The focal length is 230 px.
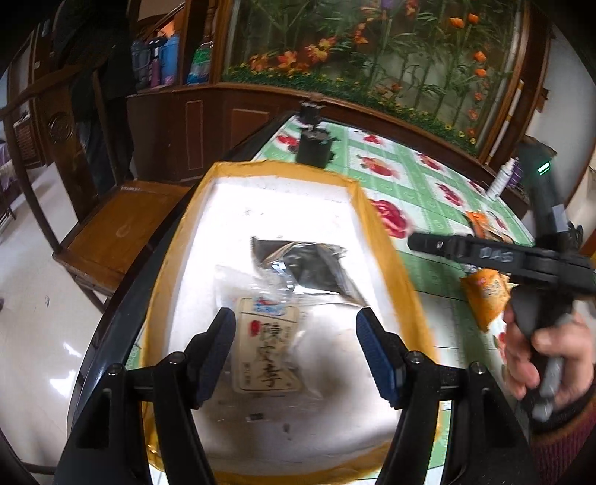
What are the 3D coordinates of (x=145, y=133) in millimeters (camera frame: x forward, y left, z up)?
(1111, 990, 772)

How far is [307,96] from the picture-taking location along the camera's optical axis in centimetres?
104.5

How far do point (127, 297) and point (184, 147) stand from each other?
4.624 feet

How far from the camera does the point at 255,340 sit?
0.155 meters

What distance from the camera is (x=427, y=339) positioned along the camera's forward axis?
5.66 inches

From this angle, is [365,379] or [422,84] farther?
[422,84]

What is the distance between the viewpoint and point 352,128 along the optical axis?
0.611m

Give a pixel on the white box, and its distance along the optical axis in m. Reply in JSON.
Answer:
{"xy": [283, 209], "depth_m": 0.267}

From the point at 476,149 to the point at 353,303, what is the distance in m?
1.647

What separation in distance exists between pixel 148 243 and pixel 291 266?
15.8 centimetres

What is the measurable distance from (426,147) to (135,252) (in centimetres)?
151.8

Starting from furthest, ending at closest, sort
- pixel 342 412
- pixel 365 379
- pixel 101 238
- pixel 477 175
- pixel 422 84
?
pixel 477 175
pixel 422 84
pixel 101 238
pixel 365 379
pixel 342 412

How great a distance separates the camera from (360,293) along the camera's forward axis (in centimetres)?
20.8

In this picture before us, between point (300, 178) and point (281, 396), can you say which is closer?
point (281, 396)

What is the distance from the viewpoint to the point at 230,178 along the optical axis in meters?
0.266

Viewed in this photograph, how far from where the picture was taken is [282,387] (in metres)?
0.140

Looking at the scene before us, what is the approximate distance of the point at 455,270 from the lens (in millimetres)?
270

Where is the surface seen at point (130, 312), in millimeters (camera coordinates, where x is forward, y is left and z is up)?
(147, 135, -50)
